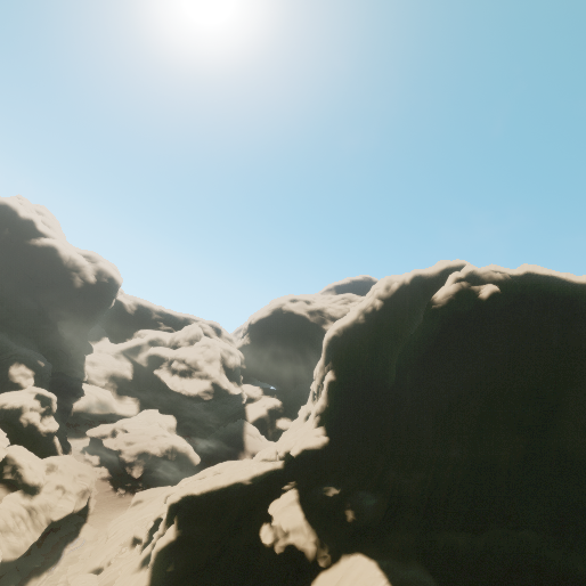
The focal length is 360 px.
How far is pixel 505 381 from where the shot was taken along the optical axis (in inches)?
1156

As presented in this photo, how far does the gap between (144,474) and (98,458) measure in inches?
326

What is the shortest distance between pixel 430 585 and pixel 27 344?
221 feet

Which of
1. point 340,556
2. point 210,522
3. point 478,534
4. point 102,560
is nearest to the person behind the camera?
point 340,556

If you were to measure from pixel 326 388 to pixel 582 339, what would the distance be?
21468 millimetres

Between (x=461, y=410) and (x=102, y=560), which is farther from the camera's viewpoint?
(x=102, y=560)

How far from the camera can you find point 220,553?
28.3 meters

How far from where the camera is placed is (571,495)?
28.2 meters

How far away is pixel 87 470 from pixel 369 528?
41357mm

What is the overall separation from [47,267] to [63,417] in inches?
1238

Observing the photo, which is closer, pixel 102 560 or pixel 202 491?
pixel 202 491

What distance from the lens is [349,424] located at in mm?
33473

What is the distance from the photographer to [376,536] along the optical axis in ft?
90.9

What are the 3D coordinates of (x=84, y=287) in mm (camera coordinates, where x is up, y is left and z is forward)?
(997, 43853, 74880)

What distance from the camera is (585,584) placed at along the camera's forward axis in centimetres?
2347

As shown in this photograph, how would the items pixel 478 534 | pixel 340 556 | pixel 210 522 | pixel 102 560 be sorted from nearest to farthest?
pixel 340 556, pixel 478 534, pixel 210 522, pixel 102 560

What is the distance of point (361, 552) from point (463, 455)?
476 inches

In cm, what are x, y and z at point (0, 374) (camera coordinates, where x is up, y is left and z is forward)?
(-1228, 4391, 5297)

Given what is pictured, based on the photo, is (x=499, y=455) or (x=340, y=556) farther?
(x=499, y=455)

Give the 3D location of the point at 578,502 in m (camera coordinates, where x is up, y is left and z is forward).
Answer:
(-15.48, -21.02, 28.01)

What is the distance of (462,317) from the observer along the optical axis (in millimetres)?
29408

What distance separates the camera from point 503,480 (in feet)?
97.5

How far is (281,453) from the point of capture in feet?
109
